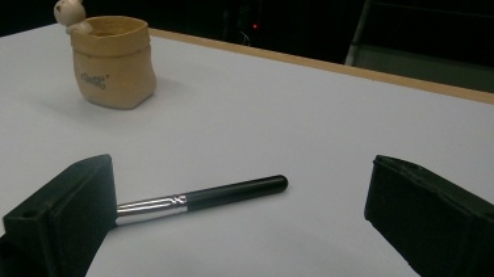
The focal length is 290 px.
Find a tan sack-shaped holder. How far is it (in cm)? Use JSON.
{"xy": [112, 50], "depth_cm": 26.3}
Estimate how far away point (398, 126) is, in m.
0.278
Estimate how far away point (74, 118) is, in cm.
29.0
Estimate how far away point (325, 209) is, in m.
0.195
